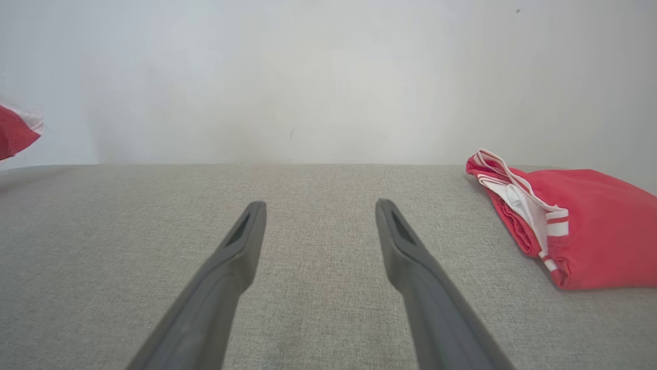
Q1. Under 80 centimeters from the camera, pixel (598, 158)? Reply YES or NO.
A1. YES

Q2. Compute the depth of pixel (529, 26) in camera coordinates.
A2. 43.3 centimeters

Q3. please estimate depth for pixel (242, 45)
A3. 49.4 centimeters

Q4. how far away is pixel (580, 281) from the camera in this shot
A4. 17.8 centimeters

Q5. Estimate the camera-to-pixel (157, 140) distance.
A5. 59.5 centimeters

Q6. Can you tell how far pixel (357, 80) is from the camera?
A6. 49.9 centimeters

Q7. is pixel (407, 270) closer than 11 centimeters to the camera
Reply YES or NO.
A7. YES

